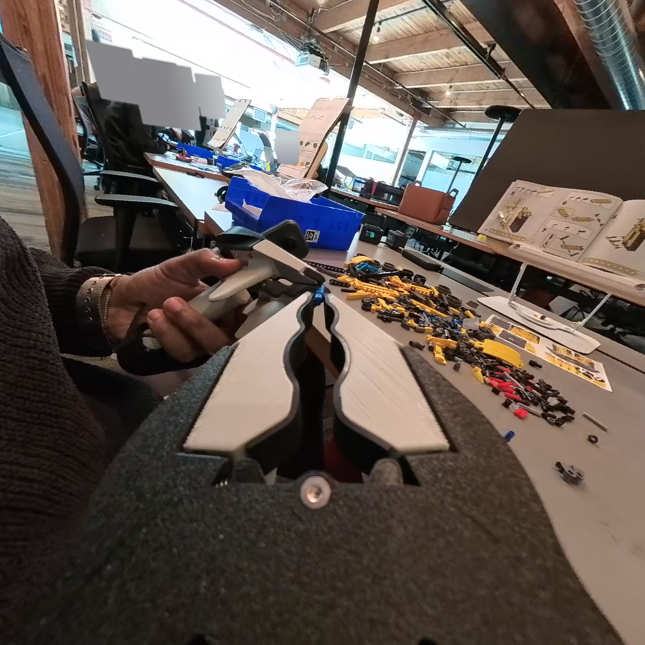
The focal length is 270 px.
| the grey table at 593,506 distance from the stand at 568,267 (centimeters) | 44.1 |
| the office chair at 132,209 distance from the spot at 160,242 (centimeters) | 19.9 |
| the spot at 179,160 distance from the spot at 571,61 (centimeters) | 483.3 |
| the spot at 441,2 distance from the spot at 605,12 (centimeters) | 204.5 |
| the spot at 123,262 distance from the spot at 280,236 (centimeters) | 99.4 |
